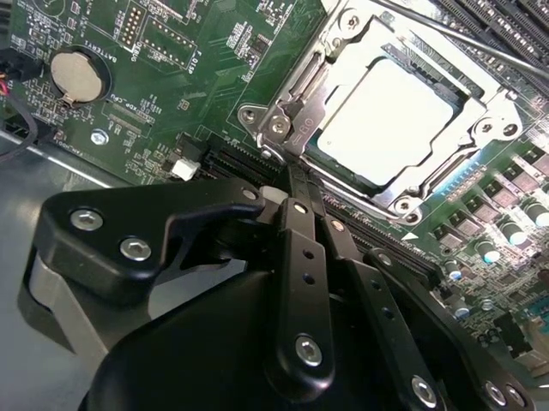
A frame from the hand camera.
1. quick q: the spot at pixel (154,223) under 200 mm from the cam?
Yes.
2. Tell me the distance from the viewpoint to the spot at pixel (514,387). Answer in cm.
Approx. 8.3 cm.
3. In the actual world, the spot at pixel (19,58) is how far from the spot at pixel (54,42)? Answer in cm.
Approx. 1.5 cm.
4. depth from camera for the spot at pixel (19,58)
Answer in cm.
Approx. 13.1 cm.
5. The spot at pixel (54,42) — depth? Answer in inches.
Approx. 5.2 in.
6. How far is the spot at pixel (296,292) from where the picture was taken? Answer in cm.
Approx. 7.6 cm.
